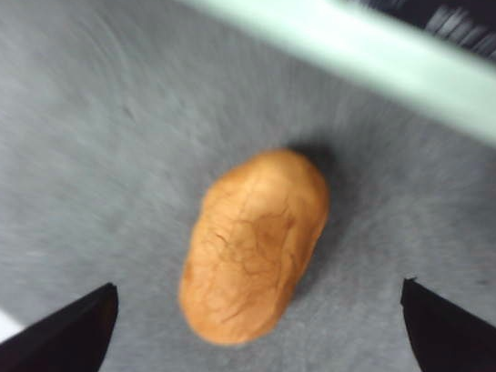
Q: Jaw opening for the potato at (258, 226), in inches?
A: approx. 2.0 in
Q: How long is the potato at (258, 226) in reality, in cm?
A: approx. 8.7 cm
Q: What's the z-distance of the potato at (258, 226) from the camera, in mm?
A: approx. 166 mm
